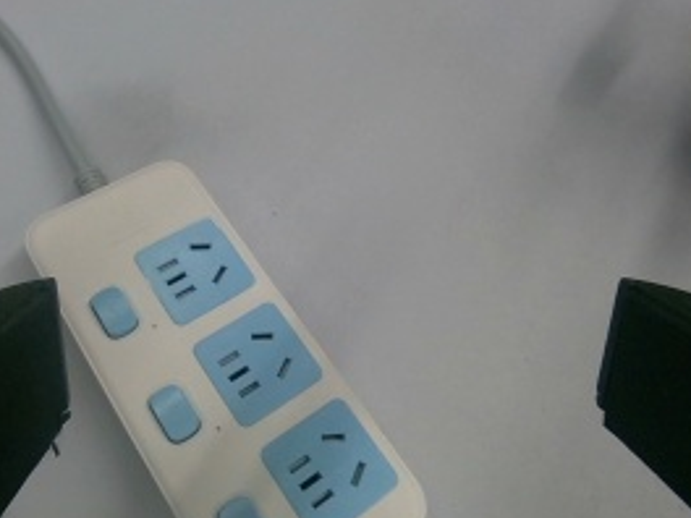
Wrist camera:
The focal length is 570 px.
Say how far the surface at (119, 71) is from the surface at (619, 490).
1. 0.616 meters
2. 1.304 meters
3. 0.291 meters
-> 3
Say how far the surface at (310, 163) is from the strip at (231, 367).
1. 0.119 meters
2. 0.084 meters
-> 1
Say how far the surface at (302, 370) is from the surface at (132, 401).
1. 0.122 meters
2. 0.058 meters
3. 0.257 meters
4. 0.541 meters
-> 2
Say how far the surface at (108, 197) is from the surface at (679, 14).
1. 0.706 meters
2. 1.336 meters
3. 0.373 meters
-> 3
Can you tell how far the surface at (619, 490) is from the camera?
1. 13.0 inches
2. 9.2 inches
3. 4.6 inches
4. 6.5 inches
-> 2
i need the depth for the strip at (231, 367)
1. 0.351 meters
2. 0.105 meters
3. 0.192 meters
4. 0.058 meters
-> 3
